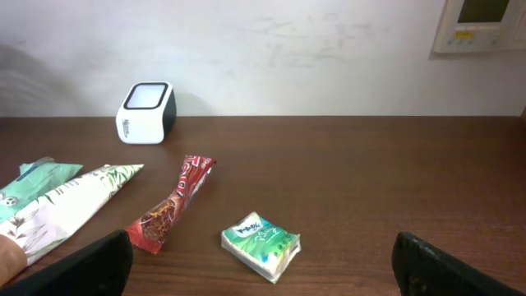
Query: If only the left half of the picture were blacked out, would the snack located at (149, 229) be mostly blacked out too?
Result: yes
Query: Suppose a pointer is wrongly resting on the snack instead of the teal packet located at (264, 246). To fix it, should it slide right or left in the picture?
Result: right
